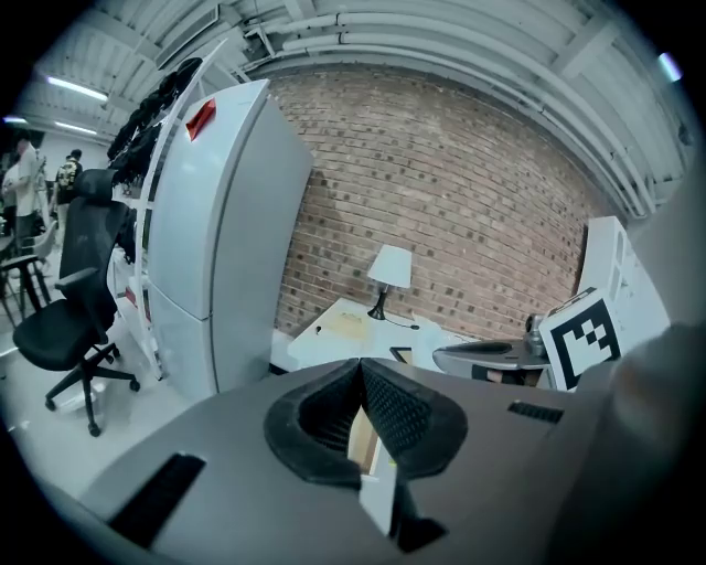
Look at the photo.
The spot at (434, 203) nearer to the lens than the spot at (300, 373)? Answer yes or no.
No
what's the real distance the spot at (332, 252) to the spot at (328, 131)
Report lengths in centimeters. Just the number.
81.2
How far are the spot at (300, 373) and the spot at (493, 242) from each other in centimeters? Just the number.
118.5
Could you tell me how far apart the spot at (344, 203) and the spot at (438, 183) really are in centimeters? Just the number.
56.7
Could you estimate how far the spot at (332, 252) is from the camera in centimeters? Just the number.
97.6
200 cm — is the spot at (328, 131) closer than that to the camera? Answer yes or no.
Yes
